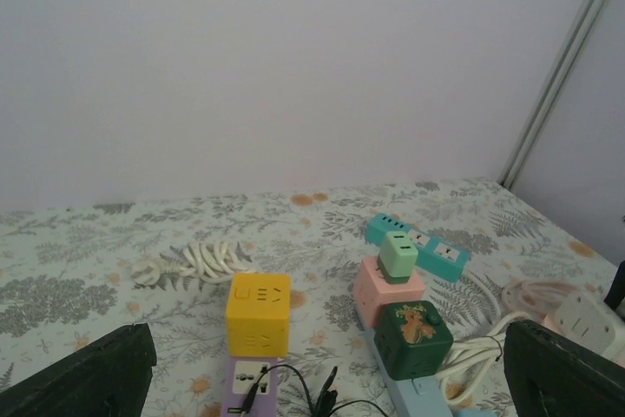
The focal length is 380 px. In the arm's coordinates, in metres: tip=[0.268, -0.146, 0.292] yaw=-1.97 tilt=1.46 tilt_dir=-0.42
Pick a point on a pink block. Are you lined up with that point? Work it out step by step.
Pink block: at (375, 293)
Spot straight below the gripper: below the picture
Error right in the picture ≈ 0.090 m
Error up in the picture ≈ 0.238 m
Picture right, in the arm's axes = (cos(yaw), sin(yaw)) = (cos(-1.97), sin(-1.97)) = (-0.389, -0.921)
Picture up, in the arm's axes = (-sin(yaw), cos(yaw)) = (0.921, -0.389)
Move = error right × picture right + error up × picture up = 0.090 × (-0.389, -0.921) + 0.238 × (0.921, -0.389) = (0.184, -0.175) m
Goal = tip + move = (0.268, -0.146) + (0.184, -0.175) = (0.452, -0.321) m
Distance to move = √(0.184² + (-0.175)²) = 0.254 m
Lined up (within 0.02 m)? 0.254 ≥ 0.02, so no
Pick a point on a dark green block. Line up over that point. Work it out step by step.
Dark green block: at (413, 338)
Spot straight below the gripper: below the picture
Error right in the picture ≈ 0.119 m
Error up in the picture ≈ 0.177 m
Picture right, in the arm's axes = (cos(yaw), sin(yaw)) = (cos(-1.97), sin(-1.97)) = (-0.389, -0.921)
Picture up, in the arm's axes = (-sin(yaw), cos(yaw)) = (0.921, -0.389)
Move = error right × picture right + error up × picture up = 0.119 × (-0.389, -0.921) + 0.177 × (0.921, -0.389) = (0.117, -0.178) m
Goal = tip + move = (0.268, -0.146) + (0.117, -0.178) = (0.385, -0.324) m
Distance to move = √(0.117² + (-0.178)²) = 0.213 m
Lined up to begin with (within 0.02 m)? 0.213 ≥ 0.02, so no
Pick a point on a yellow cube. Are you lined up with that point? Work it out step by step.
Yellow cube: at (257, 308)
Spot straight below the gripper: below the picture
Error right in the picture ≈ -0.032 m
Error up in the picture ≈ 0.185 m
Picture right, in the arm's axes = (cos(yaw), sin(yaw)) = (cos(-1.97), sin(-1.97)) = (-0.389, -0.921)
Picture up, in the arm's axes = (-sin(yaw), cos(yaw)) = (0.921, -0.389)
Move = error right × picture right + error up × picture up = -0.032 × (-0.389, -0.921) + 0.185 × (0.921, -0.389) = (0.183, -0.042) m
Goal = tip + move = (0.268, -0.146) + (0.183, -0.042) = (0.451, -0.188) m
Distance to move = √(0.183² + (-0.042)²) = 0.188 m
Lined up (within 0.02 m)? 0.188 ≥ 0.02, so no
